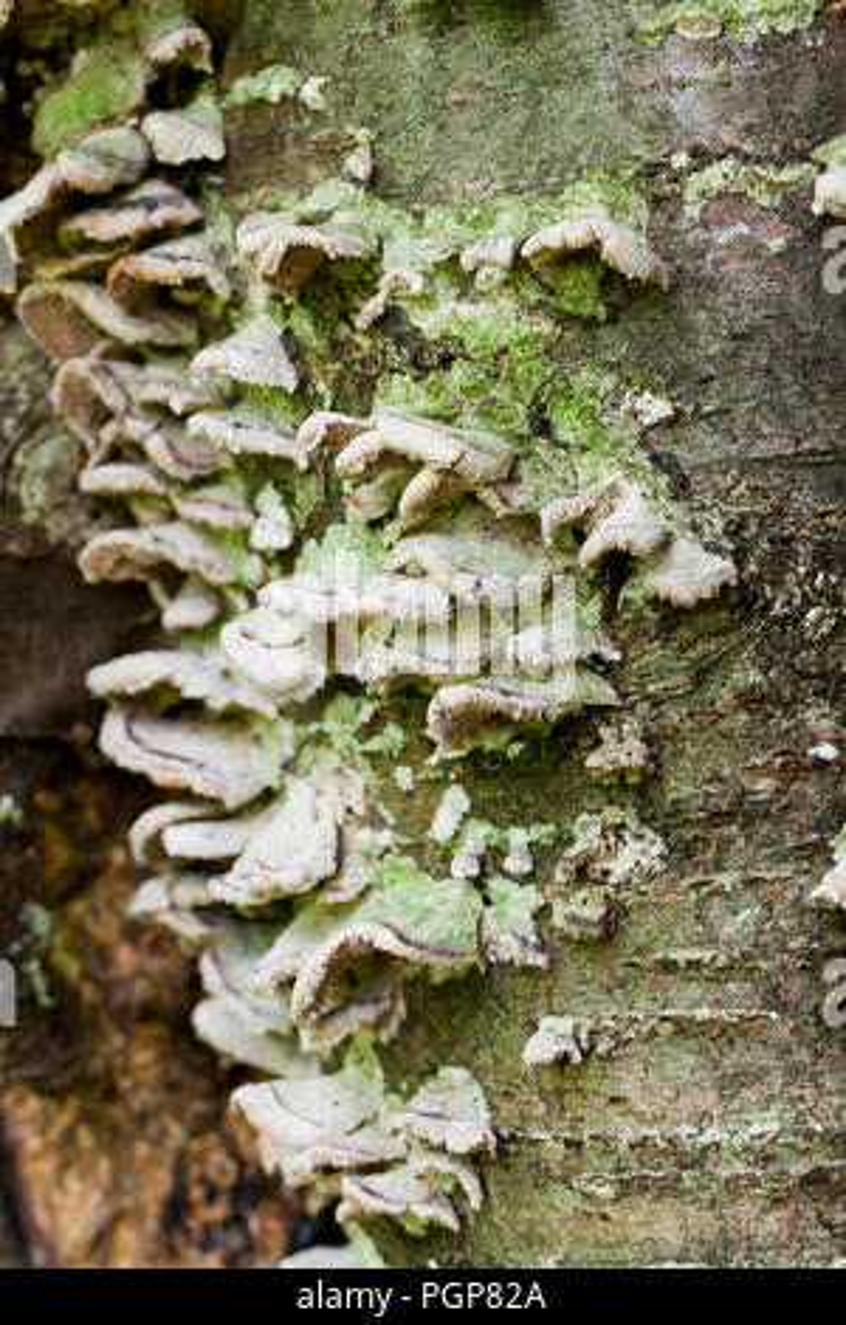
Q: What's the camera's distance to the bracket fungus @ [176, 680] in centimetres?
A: 35.1
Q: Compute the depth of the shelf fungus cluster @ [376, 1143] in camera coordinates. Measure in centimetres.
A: 32.2
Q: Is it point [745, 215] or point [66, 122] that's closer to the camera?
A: point [745, 215]
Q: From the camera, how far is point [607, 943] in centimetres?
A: 29.9
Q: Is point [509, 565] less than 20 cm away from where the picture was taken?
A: Nope.
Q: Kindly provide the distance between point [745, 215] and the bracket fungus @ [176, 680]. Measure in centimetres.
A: 12.9
